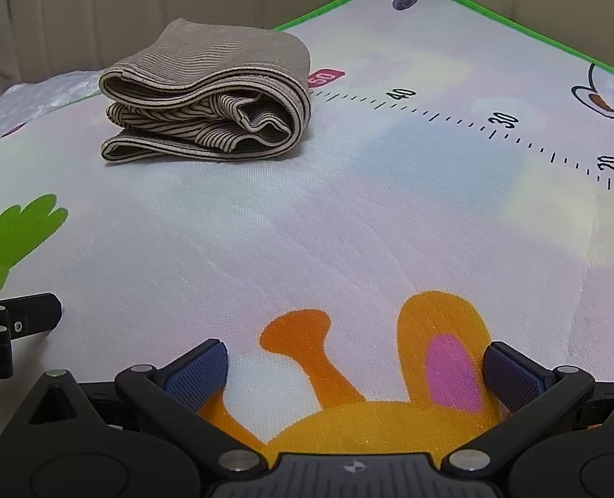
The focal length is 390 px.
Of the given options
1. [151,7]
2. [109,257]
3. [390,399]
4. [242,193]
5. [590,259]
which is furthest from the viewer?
[151,7]

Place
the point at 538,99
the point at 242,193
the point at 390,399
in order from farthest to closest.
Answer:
the point at 538,99
the point at 242,193
the point at 390,399

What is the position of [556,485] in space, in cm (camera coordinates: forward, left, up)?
(4.1, -3.6, -3.6)

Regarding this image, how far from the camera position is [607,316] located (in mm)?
142

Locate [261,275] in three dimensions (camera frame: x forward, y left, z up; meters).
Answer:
(0.190, 0.023, -0.013)

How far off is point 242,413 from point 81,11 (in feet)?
2.72

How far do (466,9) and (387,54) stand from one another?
0.15m

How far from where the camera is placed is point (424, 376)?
0.463ft

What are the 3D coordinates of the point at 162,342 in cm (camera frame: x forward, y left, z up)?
(16.6, 6.7, -4.2)

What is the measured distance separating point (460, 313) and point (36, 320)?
0.21 metres

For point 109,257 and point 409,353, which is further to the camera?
point 109,257

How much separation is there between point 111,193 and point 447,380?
9.94 inches

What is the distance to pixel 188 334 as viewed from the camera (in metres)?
0.17

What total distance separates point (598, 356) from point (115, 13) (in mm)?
834

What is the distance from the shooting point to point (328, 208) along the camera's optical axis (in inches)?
8.73

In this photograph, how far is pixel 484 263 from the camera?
0.589ft

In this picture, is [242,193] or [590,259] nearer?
[590,259]

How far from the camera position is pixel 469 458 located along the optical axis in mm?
53

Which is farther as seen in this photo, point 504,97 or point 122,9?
point 122,9

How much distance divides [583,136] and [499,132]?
0.09 metres

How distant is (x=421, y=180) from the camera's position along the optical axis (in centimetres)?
23.3

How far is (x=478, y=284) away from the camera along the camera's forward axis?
0.17 metres

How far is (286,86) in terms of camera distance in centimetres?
25.2
